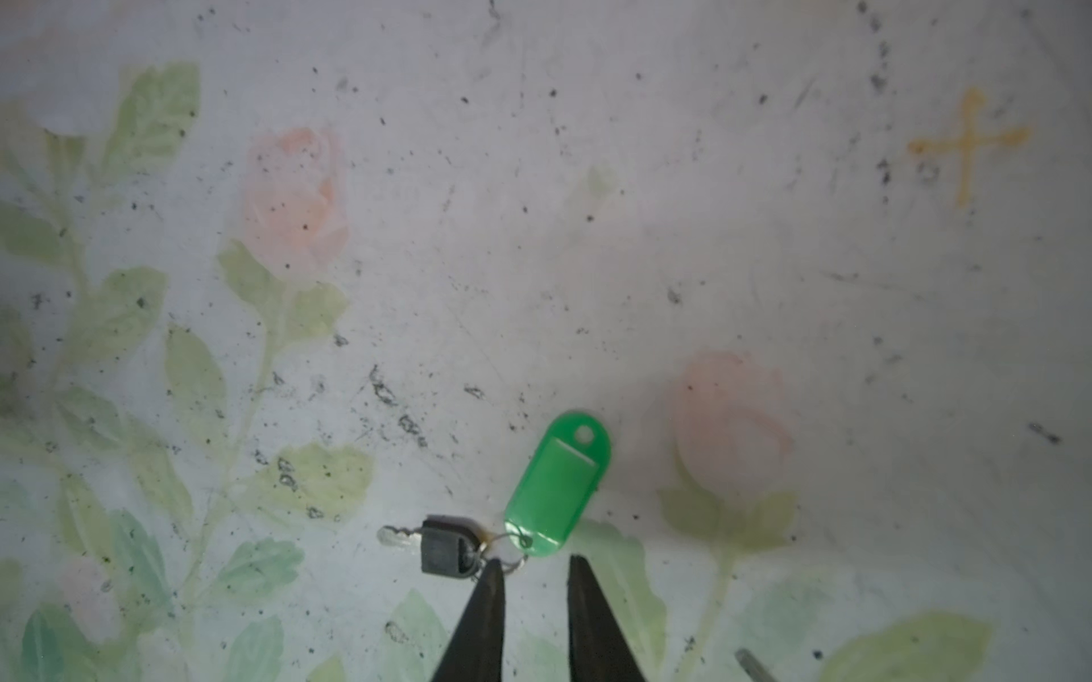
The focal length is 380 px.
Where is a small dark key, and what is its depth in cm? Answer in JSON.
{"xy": [449, 541], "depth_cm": 13.2}
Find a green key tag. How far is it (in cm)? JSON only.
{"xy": [570, 460], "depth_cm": 12.4}
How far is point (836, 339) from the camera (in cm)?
10.9
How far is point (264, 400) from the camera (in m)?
0.143
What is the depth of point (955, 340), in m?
0.104
